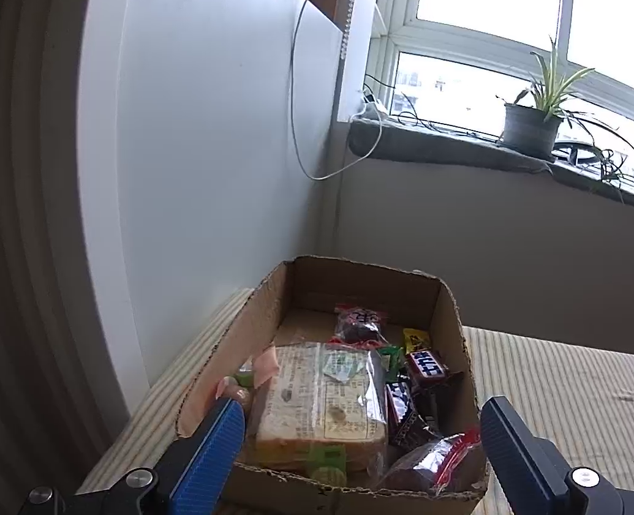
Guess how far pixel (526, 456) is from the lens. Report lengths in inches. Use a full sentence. From the lens, pixel (526, 456) is about 2.7 in away.
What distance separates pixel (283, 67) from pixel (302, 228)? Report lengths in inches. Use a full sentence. Measured in 3D, the distance from pixel (283, 67) to pixel (302, 228) is 13.0 in.
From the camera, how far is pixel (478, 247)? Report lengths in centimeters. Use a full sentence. Pixel (478, 247) appears at a camera distance of 77.4 cm.
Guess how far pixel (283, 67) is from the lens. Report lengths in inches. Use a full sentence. Pixel (283, 67) is at a depth of 18.0 in.
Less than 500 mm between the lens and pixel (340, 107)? no
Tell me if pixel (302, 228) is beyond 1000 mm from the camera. no
